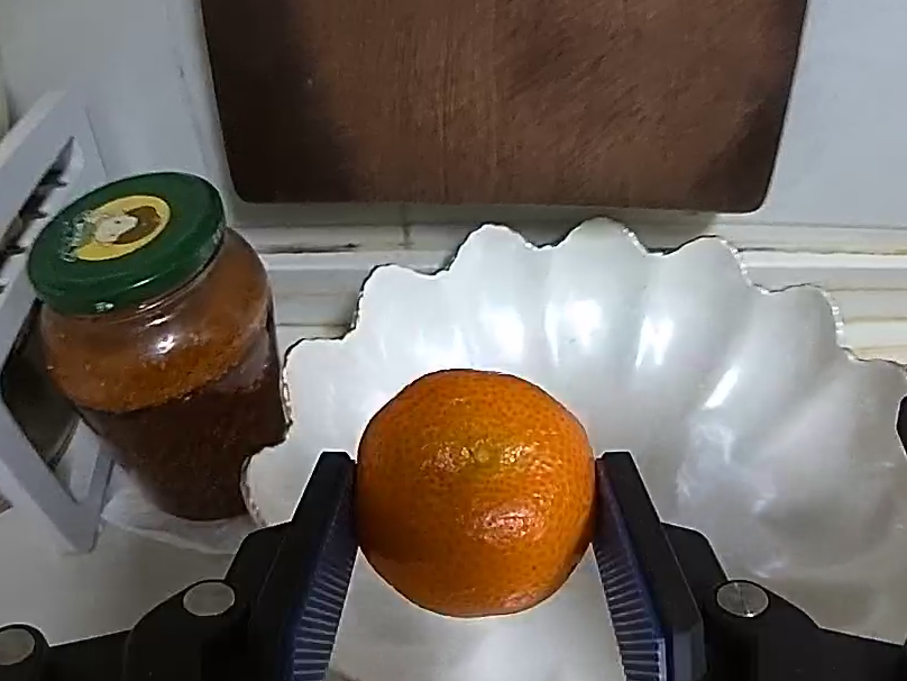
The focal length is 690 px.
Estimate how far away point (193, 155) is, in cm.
35.1
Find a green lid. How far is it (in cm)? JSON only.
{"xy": [141, 236], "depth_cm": 23.4}
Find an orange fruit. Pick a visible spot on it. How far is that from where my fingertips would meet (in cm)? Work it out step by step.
Where the fingertips would meet: at (471, 471), depth ~ 13.1 cm
Orange fruit: at (472, 464), depth ~ 10.4 cm
Forward = object depth - fingertip depth = 10.4 - 13.1 = -2.7 cm
Right of the fingertips ~ 0.0 cm
Down from the fingertips ~ -0.8 cm
Straight-line distance = sqrt(forward**2 + right**2 + down**2) = sqrt((-2.7)**2 + 0.0**2 + (-0.8)**2) = 2.8 cm
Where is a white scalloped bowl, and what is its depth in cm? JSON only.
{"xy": [759, 434], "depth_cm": 32.0}
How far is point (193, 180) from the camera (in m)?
0.261
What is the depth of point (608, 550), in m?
0.099
